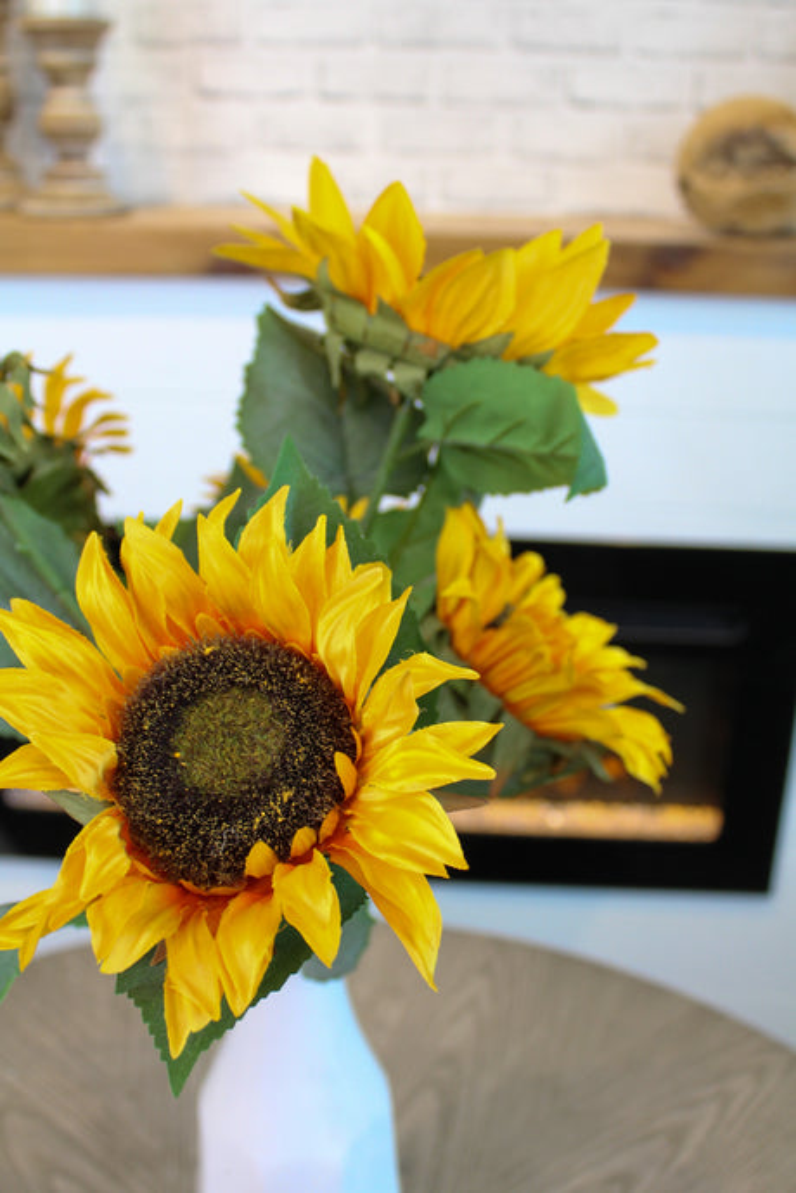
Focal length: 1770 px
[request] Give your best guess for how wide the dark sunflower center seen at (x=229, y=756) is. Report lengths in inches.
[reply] 2.7 inches
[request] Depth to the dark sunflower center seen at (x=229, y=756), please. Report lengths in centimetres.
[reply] 52.6 centimetres
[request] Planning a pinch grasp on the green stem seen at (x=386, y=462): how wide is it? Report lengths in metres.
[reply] 0.005 metres
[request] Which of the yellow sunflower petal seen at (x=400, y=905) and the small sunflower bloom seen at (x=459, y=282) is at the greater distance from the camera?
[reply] the small sunflower bloom
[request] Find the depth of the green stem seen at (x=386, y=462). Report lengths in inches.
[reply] 25.6 inches
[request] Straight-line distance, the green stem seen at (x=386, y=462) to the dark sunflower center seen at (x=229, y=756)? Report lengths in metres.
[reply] 0.164 metres
